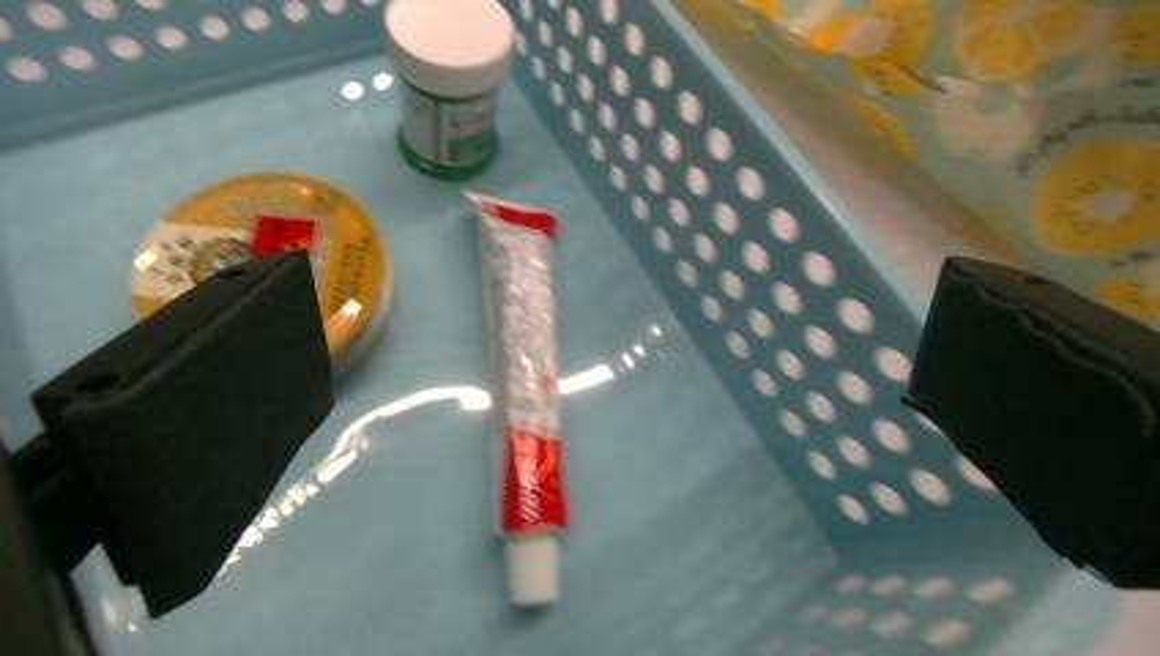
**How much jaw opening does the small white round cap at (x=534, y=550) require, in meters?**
Roughly 0.013 meters.

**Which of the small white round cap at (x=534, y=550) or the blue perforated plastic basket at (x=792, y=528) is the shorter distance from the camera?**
Looks like the small white round cap.

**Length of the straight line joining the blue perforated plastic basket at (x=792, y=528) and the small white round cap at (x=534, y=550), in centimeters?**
Estimated: 8.5 centimeters.

